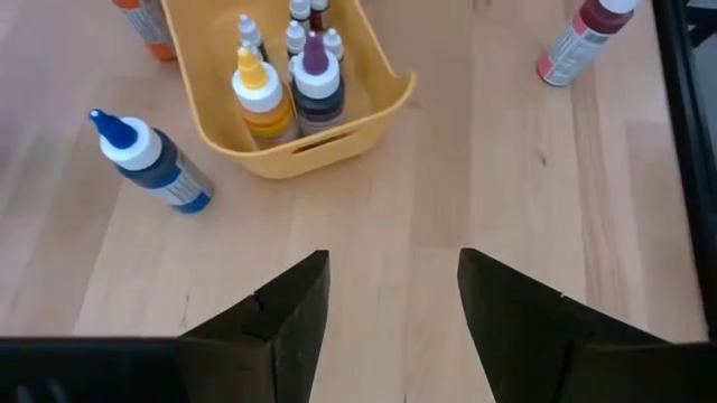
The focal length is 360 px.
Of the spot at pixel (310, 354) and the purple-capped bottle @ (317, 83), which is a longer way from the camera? the purple-capped bottle @ (317, 83)
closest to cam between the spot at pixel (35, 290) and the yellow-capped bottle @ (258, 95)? the yellow-capped bottle @ (258, 95)
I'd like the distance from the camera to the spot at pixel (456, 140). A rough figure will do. 0.31 m
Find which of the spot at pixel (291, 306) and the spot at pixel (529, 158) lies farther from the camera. the spot at pixel (529, 158)
